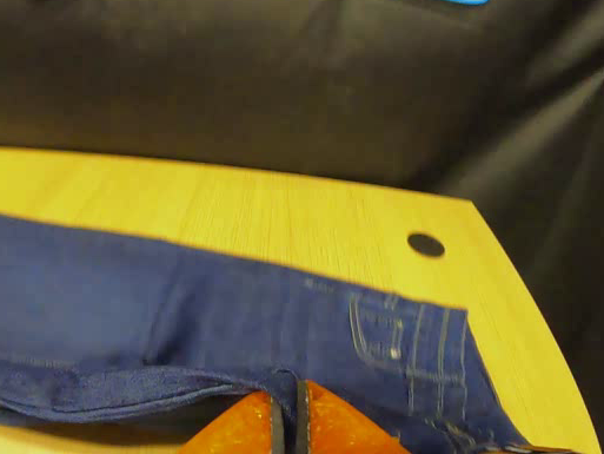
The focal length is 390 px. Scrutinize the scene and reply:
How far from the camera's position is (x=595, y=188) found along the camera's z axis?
0.594 m

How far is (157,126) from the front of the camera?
1.600 feet

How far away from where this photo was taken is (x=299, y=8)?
394mm

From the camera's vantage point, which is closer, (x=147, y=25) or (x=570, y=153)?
(x=147, y=25)

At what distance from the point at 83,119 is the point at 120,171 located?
10.8cm

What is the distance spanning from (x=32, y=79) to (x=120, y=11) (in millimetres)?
174

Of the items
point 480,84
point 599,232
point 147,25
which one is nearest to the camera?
point 147,25

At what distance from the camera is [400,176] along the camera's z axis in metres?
0.597

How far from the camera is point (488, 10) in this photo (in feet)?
1.335

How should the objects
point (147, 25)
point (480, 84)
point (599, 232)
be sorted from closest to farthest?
point (147, 25)
point (480, 84)
point (599, 232)

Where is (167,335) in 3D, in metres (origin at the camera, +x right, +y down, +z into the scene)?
(-0.108, 0.100, 0.280)

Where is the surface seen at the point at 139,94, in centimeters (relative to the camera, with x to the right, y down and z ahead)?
(-21.9, -20.3, 44.9)

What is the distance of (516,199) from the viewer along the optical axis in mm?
665

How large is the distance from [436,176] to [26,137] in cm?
67.9

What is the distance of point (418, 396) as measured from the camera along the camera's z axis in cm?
27.1

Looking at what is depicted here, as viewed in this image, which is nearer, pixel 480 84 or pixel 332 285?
pixel 332 285

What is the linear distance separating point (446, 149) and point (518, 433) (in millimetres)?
482

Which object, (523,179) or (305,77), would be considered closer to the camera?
(305,77)

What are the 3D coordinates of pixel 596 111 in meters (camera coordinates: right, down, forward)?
(0.587, -0.259, 0.545)

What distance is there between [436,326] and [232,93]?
15.80 inches

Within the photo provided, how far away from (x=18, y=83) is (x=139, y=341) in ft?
1.504

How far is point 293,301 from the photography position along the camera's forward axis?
341mm

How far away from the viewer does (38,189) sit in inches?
17.31
